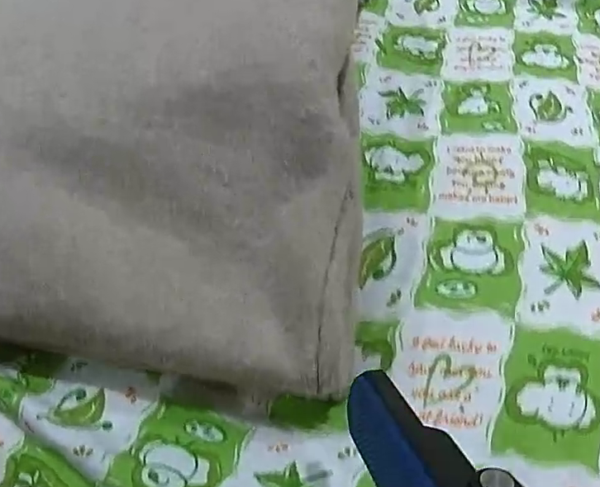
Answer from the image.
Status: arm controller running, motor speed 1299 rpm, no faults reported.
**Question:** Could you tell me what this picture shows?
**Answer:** A greyish-beige cloth item lies on a green and white patterned fabric, with a blue and black gripper finger near its corner.

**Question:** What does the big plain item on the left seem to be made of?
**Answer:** It seems to be made of a woven fabric, perhaps something like canvas or linen.

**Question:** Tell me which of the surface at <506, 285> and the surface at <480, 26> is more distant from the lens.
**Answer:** The surface at <480, 26>, it's more distant.

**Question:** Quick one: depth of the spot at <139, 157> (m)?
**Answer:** About 0.19 m.

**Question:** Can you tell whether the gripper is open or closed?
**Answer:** No, only one finger shows

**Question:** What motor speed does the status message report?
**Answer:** 1299 rpm

